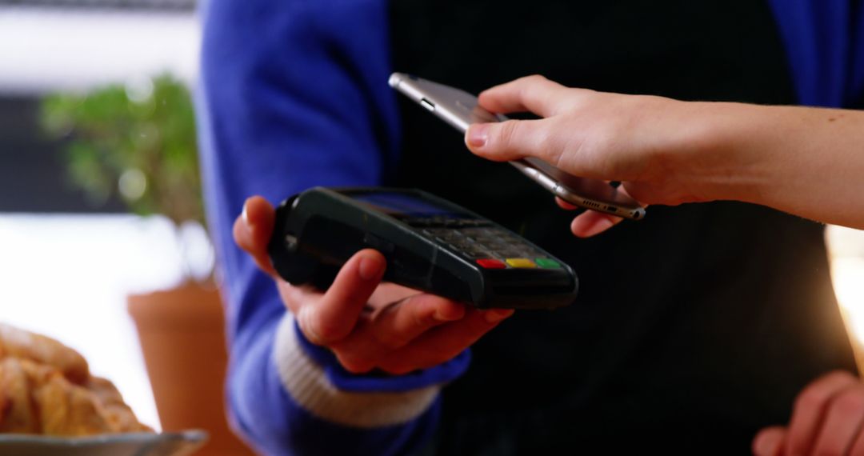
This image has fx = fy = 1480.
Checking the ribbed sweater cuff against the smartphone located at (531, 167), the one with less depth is the smartphone.
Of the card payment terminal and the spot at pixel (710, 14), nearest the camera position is the card payment terminal.
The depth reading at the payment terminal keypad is 691 mm.
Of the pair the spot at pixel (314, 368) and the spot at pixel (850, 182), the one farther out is the spot at pixel (314, 368).
